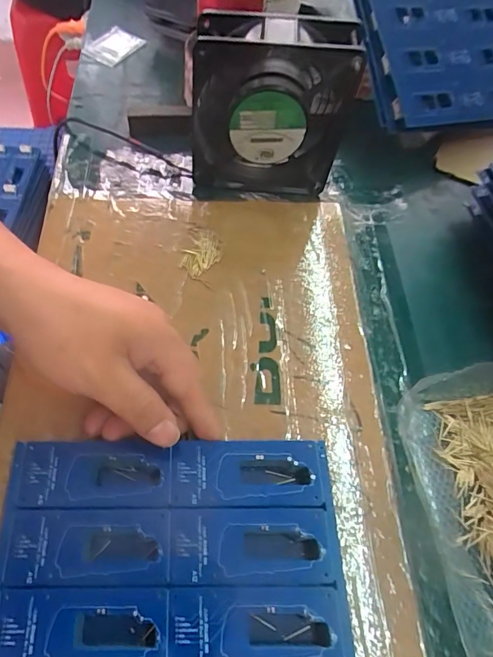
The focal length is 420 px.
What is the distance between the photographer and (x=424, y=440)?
0.295 m

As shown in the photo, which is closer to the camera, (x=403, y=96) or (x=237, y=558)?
(x=237, y=558)

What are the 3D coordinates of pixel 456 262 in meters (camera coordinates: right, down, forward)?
(0.173, -0.051, 0.392)

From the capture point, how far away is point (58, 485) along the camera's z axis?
0.766 ft

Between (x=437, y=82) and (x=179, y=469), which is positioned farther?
(x=437, y=82)

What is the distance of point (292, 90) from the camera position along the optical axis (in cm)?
34.4

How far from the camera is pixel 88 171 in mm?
401

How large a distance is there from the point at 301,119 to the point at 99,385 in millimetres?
261

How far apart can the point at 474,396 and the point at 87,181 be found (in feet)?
1.200

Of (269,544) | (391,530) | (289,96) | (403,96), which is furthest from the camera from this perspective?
(403,96)

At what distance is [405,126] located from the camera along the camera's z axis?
41.2cm

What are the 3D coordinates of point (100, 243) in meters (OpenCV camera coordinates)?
(-0.127, -0.069, 0.360)

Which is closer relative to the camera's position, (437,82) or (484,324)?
(484,324)

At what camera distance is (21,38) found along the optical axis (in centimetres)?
107.8

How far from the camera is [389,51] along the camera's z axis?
1.340 ft

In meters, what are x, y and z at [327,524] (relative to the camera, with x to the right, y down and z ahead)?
(0.045, 0.115, 0.240)

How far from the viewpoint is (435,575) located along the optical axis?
25.2 cm

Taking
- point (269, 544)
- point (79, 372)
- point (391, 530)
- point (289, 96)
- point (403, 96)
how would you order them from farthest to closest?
point (403, 96) → point (289, 96) → point (391, 530) → point (269, 544) → point (79, 372)

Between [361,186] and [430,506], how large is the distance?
28.5cm

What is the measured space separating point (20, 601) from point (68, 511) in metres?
0.051

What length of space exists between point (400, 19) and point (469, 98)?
0.092m

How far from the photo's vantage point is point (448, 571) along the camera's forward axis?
0.253m

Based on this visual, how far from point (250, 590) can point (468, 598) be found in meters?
0.129
